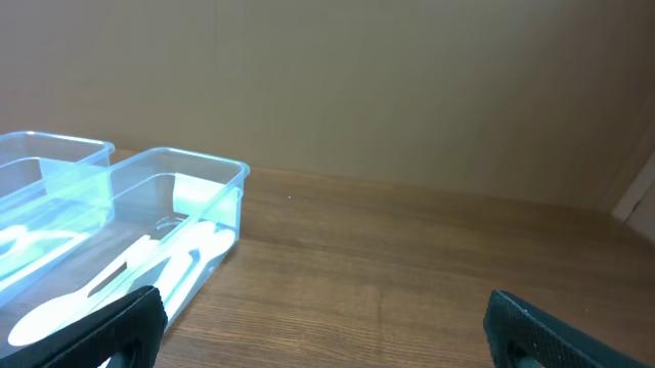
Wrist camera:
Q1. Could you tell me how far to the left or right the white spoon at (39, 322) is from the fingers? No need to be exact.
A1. Left by 25 cm.

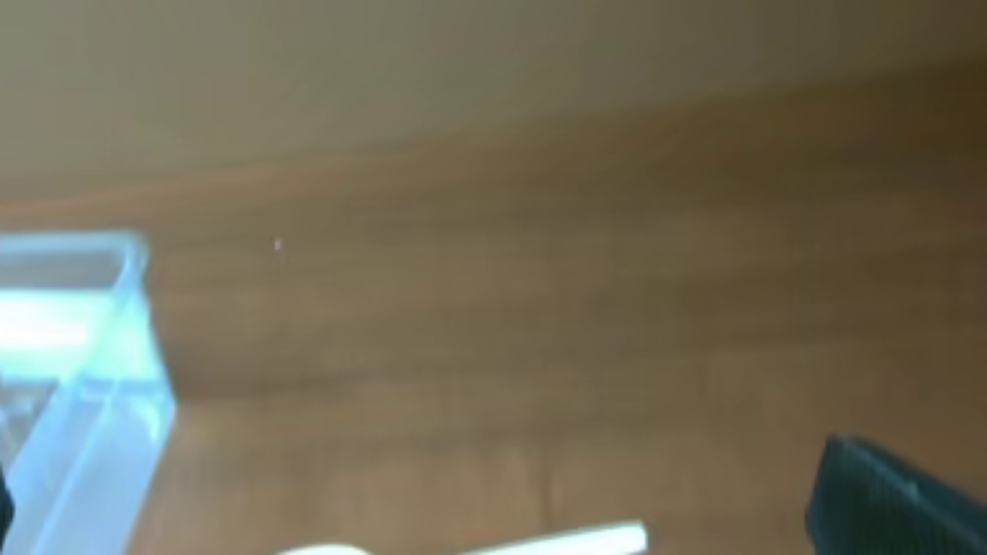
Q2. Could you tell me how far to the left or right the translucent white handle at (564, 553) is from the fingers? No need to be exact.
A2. Right by 6 cm.

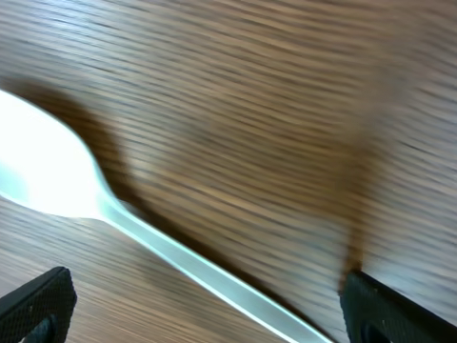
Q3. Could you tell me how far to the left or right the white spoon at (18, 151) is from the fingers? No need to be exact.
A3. Left by 6 cm.

